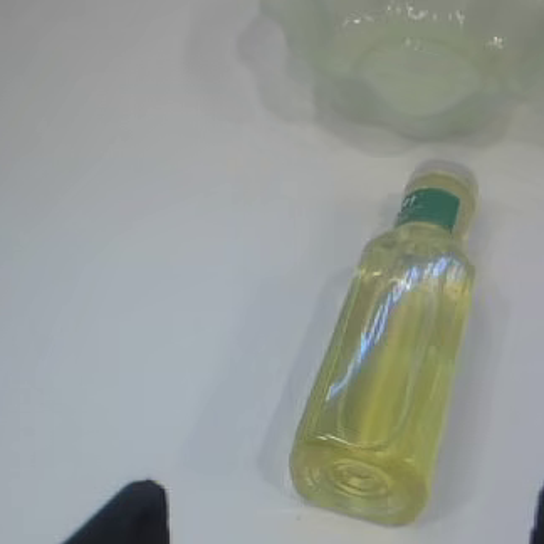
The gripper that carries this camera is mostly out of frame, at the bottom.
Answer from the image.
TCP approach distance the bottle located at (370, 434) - 0.20 meters
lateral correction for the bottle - right 0.01 meters
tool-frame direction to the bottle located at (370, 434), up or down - down
